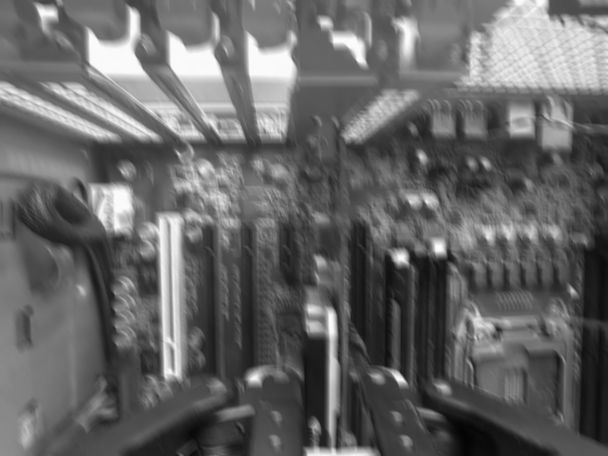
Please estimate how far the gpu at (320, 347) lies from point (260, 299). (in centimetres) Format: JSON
{"estimate_cm": 8.6}

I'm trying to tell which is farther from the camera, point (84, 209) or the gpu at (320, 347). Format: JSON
{"estimate": "point (84, 209)"}

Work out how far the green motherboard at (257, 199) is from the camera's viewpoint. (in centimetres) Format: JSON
{"estimate_cm": 20.8}

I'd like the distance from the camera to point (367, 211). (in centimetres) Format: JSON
{"estimate_cm": 21.3}

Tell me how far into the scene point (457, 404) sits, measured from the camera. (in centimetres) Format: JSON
{"estimate_cm": 8.9}

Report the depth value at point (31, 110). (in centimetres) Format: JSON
{"estimate_cm": 13.3}

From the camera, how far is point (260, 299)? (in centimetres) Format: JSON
{"estimate_cm": 21.1}

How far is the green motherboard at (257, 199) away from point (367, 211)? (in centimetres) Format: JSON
{"estimate_cm": 6.2}

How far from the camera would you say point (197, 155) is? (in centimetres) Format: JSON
{"estimate_cm": 20.4}

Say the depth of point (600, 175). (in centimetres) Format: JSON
{"estimate_cm": 22.3}

